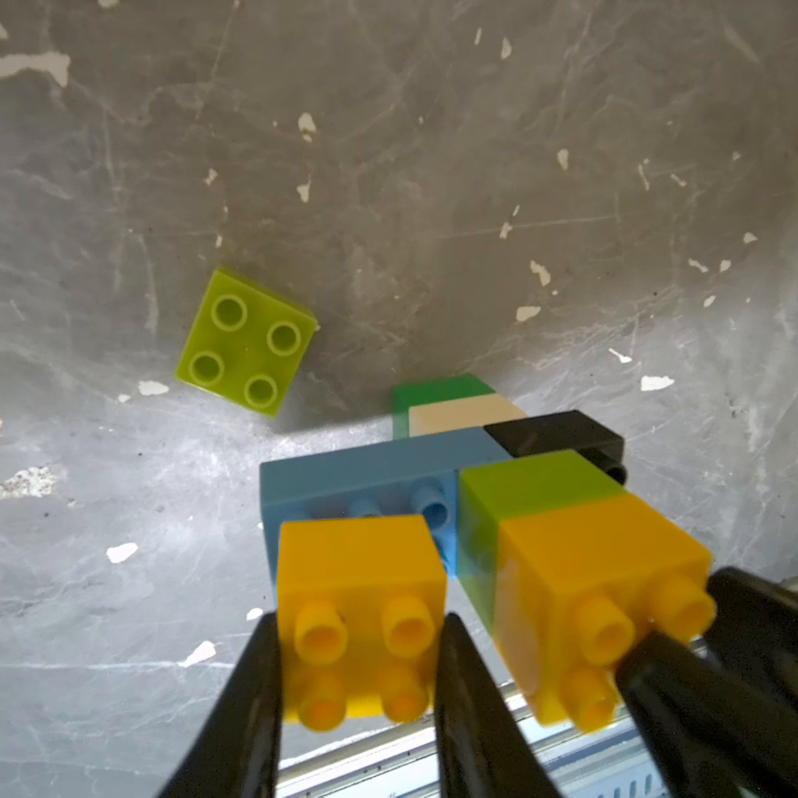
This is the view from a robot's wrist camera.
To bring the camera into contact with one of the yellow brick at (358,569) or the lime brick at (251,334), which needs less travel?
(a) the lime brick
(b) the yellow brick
(b)

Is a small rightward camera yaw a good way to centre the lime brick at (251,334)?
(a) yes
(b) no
(b)

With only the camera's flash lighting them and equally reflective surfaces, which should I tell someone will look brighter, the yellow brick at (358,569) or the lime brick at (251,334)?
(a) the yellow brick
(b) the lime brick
(a)

